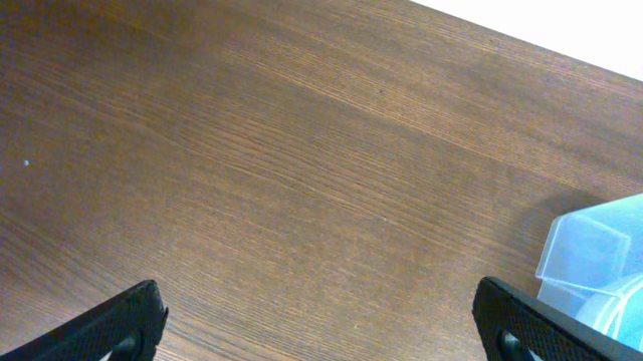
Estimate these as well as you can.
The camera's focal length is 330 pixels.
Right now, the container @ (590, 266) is 33 centimeters from the gripper tips.
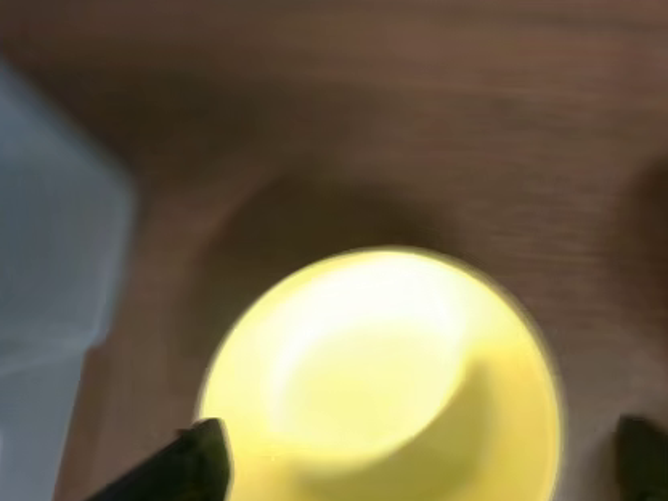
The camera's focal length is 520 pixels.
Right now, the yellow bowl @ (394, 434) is 12 centimeters from the gripper tips.
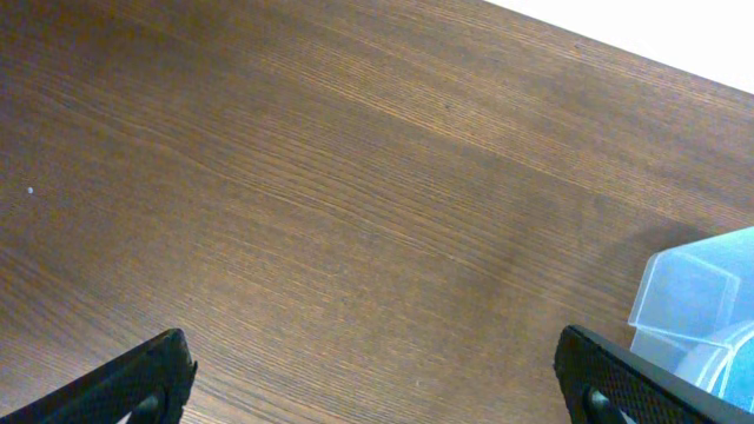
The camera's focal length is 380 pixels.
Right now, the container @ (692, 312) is 33 centimeters from the gripper tips.
